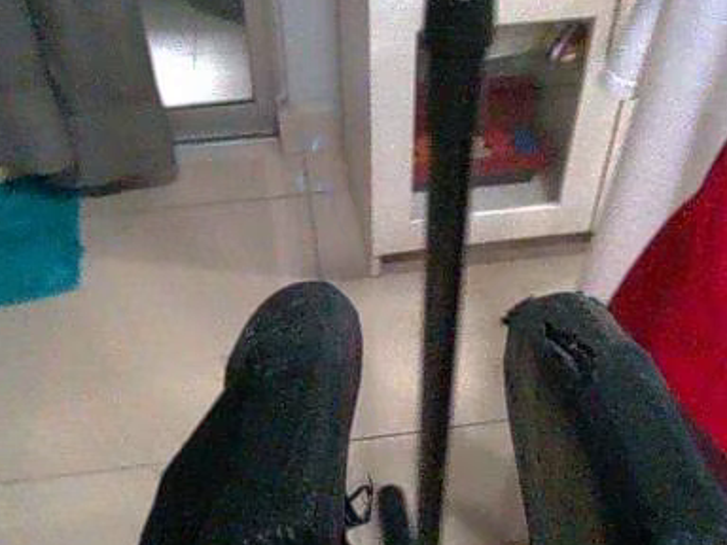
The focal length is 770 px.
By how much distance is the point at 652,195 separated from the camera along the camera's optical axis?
1.786 feet

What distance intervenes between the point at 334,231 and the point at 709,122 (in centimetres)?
84.1

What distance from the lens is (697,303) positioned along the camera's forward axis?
1.019 ft

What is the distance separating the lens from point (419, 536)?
2.121 feet

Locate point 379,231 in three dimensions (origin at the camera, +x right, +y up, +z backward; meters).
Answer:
(0.023, 0.059, -1.177)

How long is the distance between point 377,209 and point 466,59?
0.803 metres

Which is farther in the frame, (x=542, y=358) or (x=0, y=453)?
(x=0, y=453)

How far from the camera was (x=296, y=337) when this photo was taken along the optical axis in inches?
3.29

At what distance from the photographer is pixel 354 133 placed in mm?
1171

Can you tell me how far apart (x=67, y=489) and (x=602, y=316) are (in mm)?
978

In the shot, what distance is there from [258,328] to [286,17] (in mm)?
1185

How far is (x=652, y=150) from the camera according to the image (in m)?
0.527

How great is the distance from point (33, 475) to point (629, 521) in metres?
1.023

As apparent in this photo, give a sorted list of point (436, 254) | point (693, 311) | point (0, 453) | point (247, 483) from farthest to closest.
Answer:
point (0, 453) → point (436, 254) → point (693, 311) → point (247, 483)

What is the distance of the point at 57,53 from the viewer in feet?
3.655

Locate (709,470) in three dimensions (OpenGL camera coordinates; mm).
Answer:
(30, -17, -65)

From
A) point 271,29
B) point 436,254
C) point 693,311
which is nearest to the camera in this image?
point 693,311

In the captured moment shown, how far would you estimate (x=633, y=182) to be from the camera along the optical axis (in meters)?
0.554

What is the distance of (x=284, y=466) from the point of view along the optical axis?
0.066 meters

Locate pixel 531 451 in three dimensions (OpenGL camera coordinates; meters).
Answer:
(0.019, -0.021, -0.088)

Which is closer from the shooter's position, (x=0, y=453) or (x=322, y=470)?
(x=322, y=470)

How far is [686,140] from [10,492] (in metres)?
0.868

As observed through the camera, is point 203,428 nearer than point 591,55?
Yes
